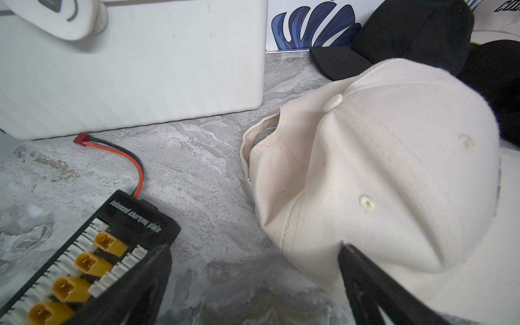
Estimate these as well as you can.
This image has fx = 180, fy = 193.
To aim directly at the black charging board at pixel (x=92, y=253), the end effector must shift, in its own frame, down.
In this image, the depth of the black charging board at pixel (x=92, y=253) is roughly 13.3 centimeters.
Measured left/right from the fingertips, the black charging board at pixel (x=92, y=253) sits 11.9 centimeters left.
